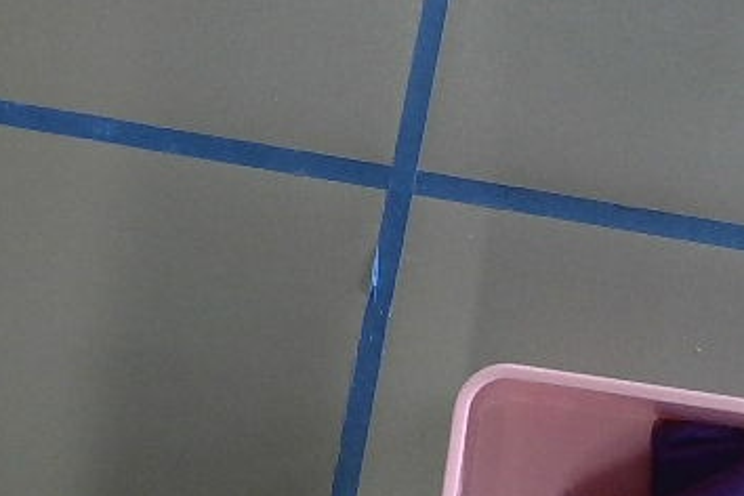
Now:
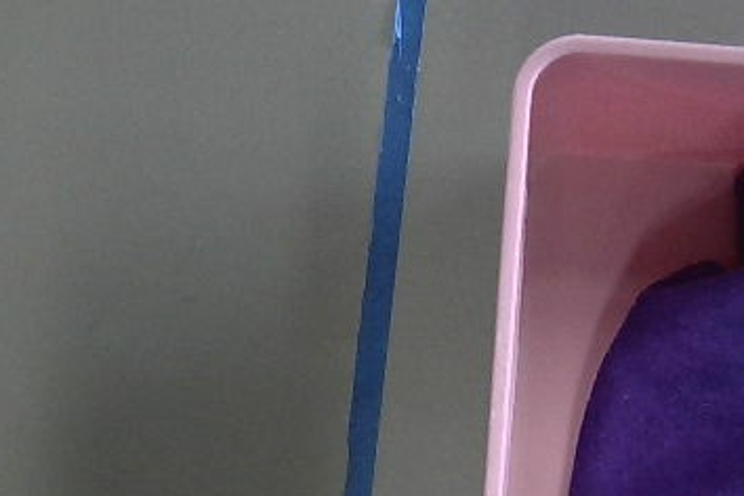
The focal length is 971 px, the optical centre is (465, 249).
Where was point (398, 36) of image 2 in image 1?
[374, 285]
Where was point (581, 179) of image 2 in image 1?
[521, 422]
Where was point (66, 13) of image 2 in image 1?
[91, 246]
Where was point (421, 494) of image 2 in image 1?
out of view
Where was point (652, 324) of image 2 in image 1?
out of view
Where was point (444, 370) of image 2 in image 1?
out of view
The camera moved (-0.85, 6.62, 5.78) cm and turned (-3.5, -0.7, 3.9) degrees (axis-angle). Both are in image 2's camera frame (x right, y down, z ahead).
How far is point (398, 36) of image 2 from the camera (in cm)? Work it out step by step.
Same point in image 1: (374, 285)
Lens distortion: small
Corrected for the turn = (374, 285) rotated by (3.5, 0.7, -3.9) degrees = (387, 231)
Disparity in y = 231 − 36 = 195 px
Pixels from centre = 231 − 249 = -18 px
Depth = (focal length × move down − pixels from centre × move ahead) ÷ disparity = (971 × 6.62 − (-18) × 5.78) ÷ 195 = (6428.02 − (-104.04)) ÷ 195 = 6532.06 ÷ 195 = 33.5 cm
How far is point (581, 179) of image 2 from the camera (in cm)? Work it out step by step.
Same point in image 1: (521, 422)
Lens distortion: small
Corrected for the turn = (521, 422) rotated by (3.5, 0.7, -3.9) degrees = (542, 357)
Disparity in y = 357 − 179 = 178 px
Pixels from centre = 357 − 249 = 108 px
Depth = (focal length × move down − pixels from centre × move ahead) ÷ disparity = (971 × 6.62 − 108 × 5.78) ÷ 178 = (6428.02 − 624.24) ÷ 178 = 5803.78 ÷ 178 = 32.6 cm
